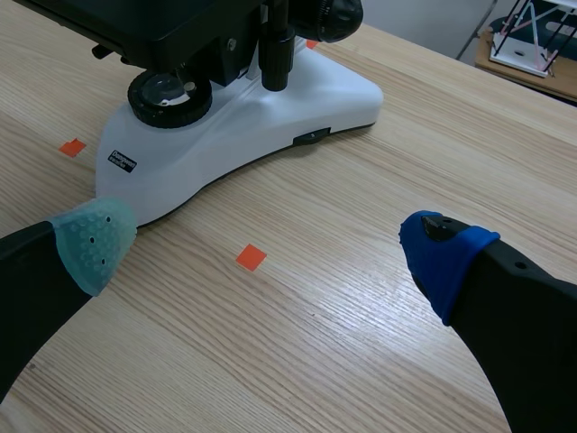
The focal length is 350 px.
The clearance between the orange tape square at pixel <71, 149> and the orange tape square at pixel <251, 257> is 0.19 meters.
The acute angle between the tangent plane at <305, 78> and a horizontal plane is 13 deg.
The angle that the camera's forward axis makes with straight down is 31 deg.
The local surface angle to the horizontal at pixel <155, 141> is 29 deg.
